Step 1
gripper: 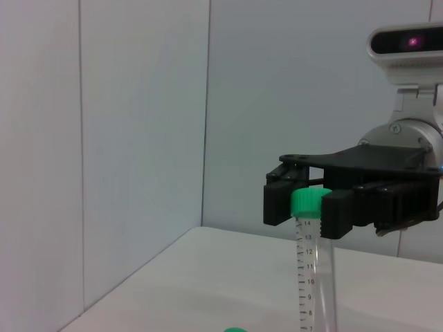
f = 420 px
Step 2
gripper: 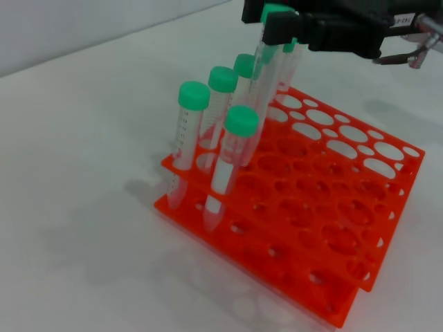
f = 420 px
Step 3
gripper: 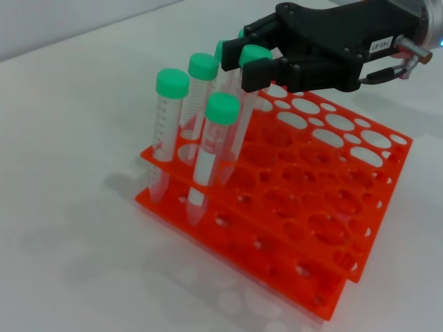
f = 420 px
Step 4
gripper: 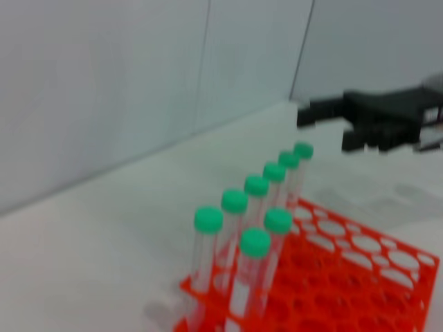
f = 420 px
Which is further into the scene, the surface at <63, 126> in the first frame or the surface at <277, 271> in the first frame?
It's the surface at <277, 271> in the first frame.
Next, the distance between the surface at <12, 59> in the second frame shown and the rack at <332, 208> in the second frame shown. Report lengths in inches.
Close to 14.4 in.
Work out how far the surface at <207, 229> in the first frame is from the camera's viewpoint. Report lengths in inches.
Somewhere near 33.6 in.
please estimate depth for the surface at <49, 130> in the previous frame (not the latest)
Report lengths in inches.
About 14.9 in from the camera.
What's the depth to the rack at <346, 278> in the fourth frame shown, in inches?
Depth: 15.2 in.
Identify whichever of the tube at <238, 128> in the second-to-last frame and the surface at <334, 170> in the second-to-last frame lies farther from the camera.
The surface at <334, 170> in the second-to-last frame is deeper.
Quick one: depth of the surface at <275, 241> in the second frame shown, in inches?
Roughly 13.4 in.
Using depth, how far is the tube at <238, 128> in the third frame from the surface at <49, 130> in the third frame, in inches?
Roughly 7.3 in.
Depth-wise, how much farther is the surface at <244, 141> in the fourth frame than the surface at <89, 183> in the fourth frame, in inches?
It's 8.0 in farther away.
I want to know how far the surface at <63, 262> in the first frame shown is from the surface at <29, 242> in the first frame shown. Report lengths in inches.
About 2.5 in.
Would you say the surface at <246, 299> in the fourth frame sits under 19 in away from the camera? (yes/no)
yes
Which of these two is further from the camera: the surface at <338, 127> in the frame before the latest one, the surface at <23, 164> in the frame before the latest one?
The surface at <338, 127> in the frame before the latest one is deeper.
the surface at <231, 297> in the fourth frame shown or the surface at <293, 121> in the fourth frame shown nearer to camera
That's the surface at <231, 297> in the fourth frame shown.
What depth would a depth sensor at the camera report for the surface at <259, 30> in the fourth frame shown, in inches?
It's roughly 30.3 in from the lens.
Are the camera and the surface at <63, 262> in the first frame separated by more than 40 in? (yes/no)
no
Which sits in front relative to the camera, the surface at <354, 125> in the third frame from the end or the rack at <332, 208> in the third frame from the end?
Closer: the rack at <332, 208> in the third frame from the end
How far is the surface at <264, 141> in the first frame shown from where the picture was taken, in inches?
Maybe 32.4 in.
